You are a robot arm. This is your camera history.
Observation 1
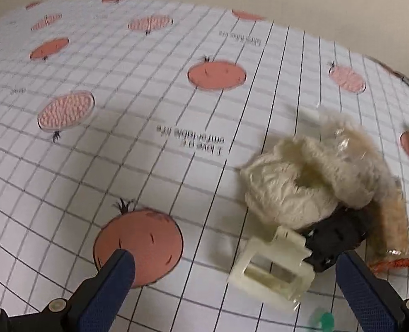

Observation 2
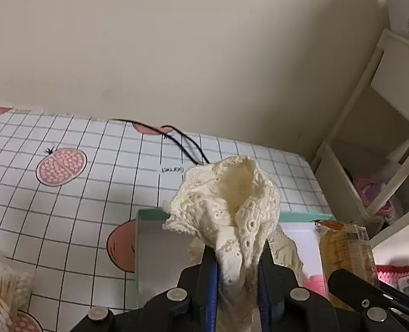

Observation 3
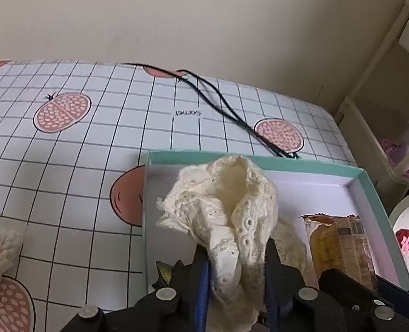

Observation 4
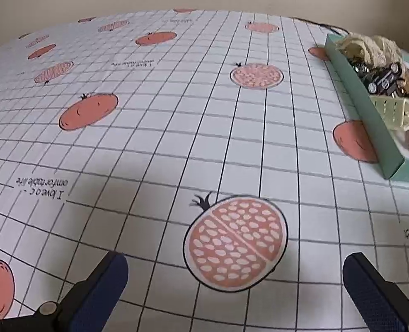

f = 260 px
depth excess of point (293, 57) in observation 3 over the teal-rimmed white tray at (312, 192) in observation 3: 152 mm
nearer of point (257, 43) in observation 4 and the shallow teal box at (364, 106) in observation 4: the shallow teal box at (364, 106) in observation 4
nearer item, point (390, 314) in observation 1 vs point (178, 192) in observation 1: point (390, 314) in observation 1
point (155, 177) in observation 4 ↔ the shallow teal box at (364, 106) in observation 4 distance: 219 mm
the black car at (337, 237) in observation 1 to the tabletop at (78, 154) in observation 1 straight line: 236 mm
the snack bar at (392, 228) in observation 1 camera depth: 172 mm
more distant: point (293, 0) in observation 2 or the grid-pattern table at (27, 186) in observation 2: point (293, 0) in observation 2
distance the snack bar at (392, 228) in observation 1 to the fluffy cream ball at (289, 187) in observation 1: 107 mm
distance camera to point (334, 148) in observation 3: 317 mm
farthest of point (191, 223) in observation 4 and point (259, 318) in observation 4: point (191, 223) in observation 4
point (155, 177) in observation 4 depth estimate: 190 mm
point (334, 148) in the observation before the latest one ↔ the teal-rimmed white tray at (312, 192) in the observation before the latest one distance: 115 mm
